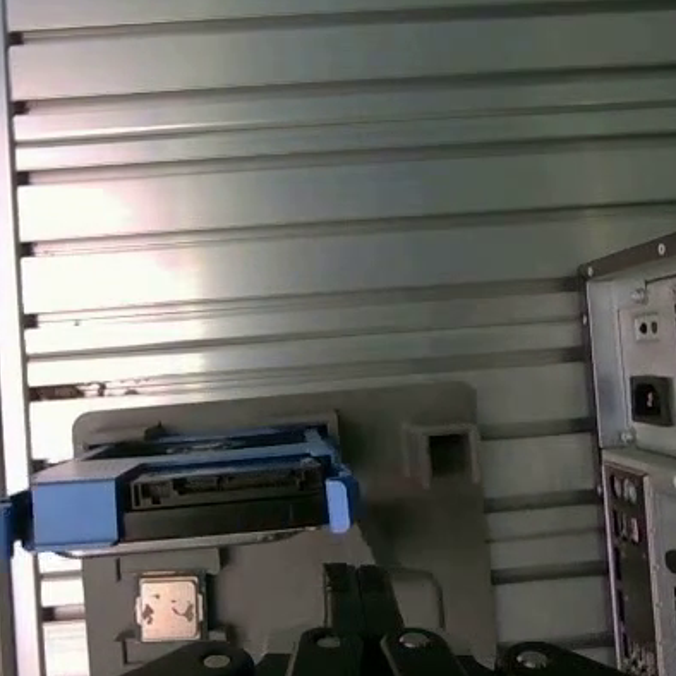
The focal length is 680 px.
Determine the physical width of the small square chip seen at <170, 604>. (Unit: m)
0.034 m.
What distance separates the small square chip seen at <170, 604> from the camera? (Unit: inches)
13.7 in.
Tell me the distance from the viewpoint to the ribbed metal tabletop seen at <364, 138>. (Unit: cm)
38.2 cm.
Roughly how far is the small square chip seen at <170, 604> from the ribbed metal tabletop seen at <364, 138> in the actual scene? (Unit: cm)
27.2 cm.
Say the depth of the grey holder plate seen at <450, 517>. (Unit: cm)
37.0 cm.
